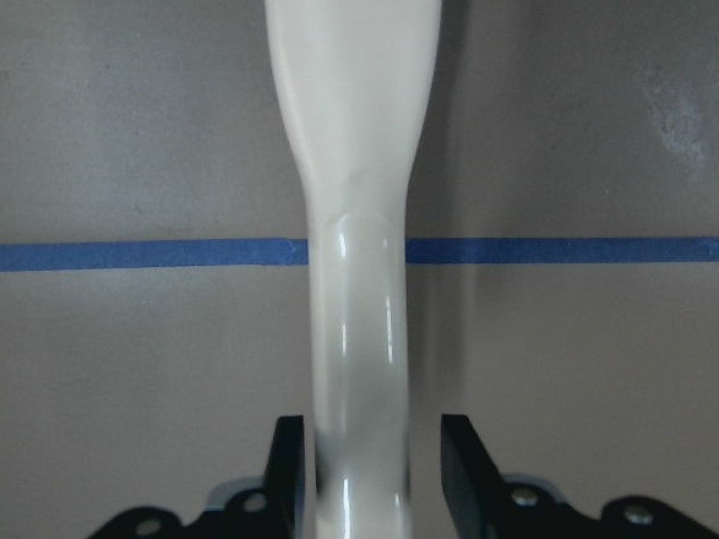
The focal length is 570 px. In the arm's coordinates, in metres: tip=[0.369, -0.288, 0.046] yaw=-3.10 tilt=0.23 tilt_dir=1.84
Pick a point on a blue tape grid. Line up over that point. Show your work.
Blue tape grid: pixel (619, 250)
Spot straight below the gripper: (371, 450)
Offset right in the image ≈ 0.096 m
Offset up in the image ≈ 0.037 m
Image right, in the arm's axes = (cos(yaw), sin(yaw)) = (cos(-3.10), sin(-3.10)) = (-0.999, -0.042)
Image up, in the arm's axes = (-sin(yaw), cos(yaw)) = (0.042, -0.999)
Move = offset right × image right + offset up × image up = 0.096 × (-0.999, -0.042) + 0.037 × (0.042, -0.999) = (-0.094, -0.041) m
New position = tip + move = (0.369, -0.288) + (-0.094, -0.041) = (0.275, -0.329) m
Distance to move = √((-0.094)² + (-0.041)²) = 0.103 m
Lined up before moving (within 0.02 m)? 0.103 ≥ 0.02, so no
